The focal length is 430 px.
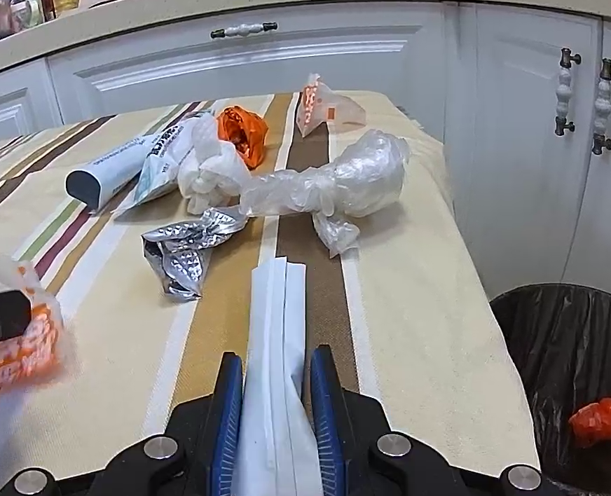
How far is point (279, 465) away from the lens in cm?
10.0

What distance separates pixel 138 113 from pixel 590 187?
608 mm

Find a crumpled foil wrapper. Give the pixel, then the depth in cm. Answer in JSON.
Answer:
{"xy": [189, 247], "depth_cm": 18.1}

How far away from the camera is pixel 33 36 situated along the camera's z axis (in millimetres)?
621

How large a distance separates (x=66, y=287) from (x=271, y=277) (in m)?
0.11

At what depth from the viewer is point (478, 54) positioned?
695 mm

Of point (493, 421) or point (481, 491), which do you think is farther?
point (493, 421)

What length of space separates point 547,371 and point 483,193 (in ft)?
1.51

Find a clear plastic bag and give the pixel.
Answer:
(340, 188)

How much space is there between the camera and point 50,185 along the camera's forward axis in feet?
1.06

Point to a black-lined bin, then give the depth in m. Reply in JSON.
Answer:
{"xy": [599, 391], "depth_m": 0.383}

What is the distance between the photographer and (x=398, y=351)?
14.4 cm

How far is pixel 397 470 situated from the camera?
70 millimetres

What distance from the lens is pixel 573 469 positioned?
12.69 inches

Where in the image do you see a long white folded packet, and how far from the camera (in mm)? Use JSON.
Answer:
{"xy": [278, 349], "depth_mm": 126}

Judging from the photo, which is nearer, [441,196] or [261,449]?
[261,449]

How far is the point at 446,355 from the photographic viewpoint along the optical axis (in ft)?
0.46

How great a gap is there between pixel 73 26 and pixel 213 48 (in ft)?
0.89

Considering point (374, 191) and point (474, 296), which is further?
point (374, 191)

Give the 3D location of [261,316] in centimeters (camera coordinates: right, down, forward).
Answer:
(-1.4, 2.2, 13.8)

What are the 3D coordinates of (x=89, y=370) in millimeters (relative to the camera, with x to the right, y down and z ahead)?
(-81, 46, 144)
